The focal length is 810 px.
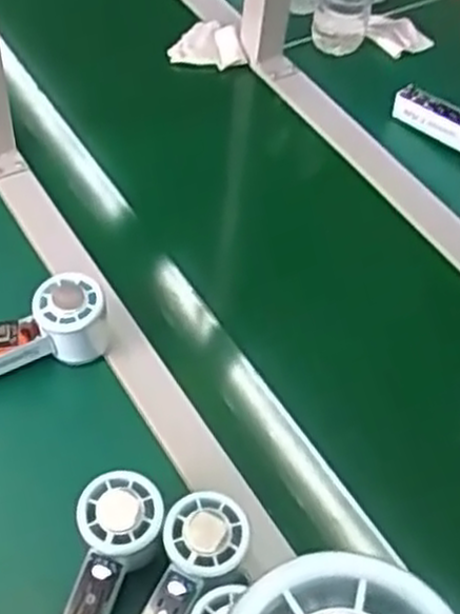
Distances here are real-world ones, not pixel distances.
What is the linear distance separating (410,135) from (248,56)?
20.2cm

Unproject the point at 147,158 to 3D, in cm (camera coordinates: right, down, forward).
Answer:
(-10.3, -18.6, 102.0)

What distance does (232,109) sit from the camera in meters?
0.97

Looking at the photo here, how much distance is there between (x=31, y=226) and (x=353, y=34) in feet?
1.42

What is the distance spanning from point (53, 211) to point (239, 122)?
0.28 metres

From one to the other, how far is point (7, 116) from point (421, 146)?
438 mm

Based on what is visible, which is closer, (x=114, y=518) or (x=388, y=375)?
(x=114, y=518)

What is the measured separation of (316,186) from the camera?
1.15 metres

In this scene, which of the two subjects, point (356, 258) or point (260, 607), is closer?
point (260, 607)

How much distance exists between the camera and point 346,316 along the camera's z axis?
1.19 m

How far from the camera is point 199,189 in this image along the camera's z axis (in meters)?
1.04

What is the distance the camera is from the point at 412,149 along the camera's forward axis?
0.90 m

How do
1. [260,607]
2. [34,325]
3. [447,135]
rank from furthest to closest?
[447,135] → [34,325] → [260,607]

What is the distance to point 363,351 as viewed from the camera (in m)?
1.18

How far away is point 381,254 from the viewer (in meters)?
1.14

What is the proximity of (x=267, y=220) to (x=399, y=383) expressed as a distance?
0.30 m

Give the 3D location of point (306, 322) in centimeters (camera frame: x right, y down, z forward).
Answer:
(11.4, 2.4, 121.7)

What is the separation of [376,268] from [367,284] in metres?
0.03

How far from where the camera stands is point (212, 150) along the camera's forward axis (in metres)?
1.00

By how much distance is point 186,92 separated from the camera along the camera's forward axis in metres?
0.96

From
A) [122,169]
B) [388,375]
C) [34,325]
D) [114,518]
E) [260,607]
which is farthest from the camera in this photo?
[388,375]

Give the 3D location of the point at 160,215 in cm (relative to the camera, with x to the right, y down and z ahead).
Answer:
(-9.1, -11.9, 105.9)

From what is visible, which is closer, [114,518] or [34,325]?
[114,518]
